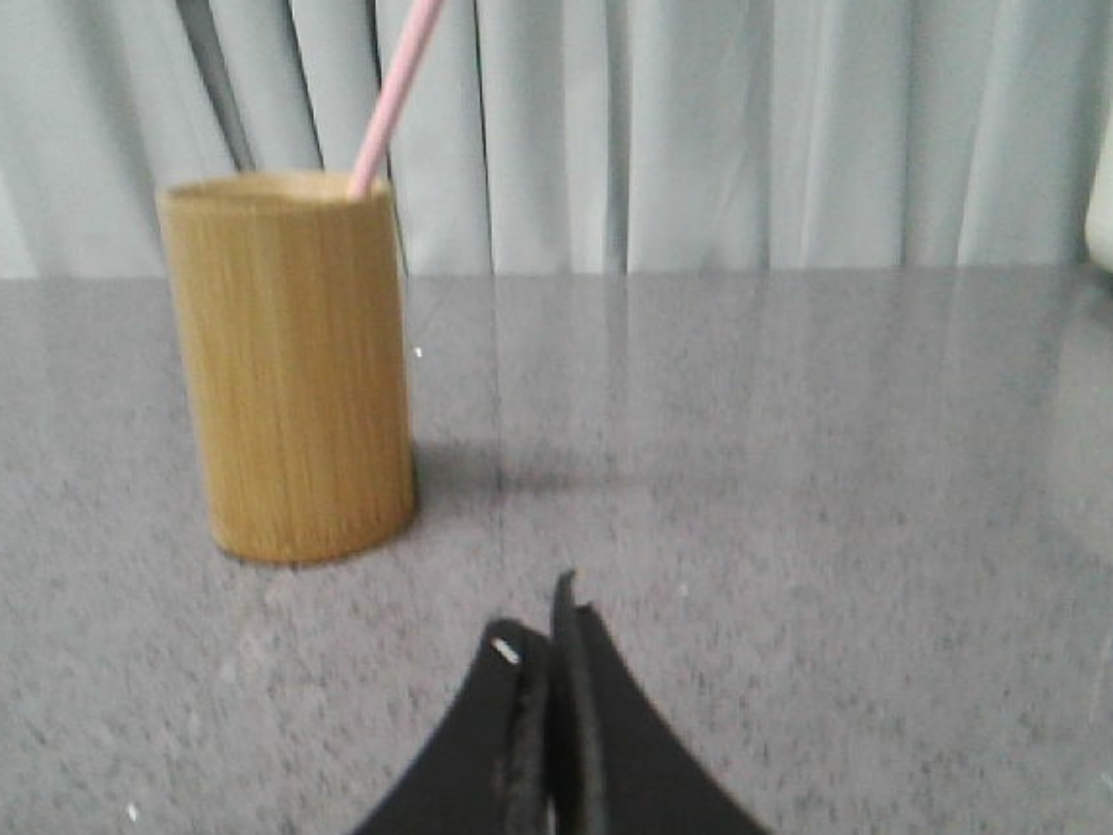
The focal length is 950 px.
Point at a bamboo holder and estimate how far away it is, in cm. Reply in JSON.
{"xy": [283, 266], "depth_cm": 31.3}
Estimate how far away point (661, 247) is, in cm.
74.8
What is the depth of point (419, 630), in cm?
31.5
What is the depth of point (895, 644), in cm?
29.9
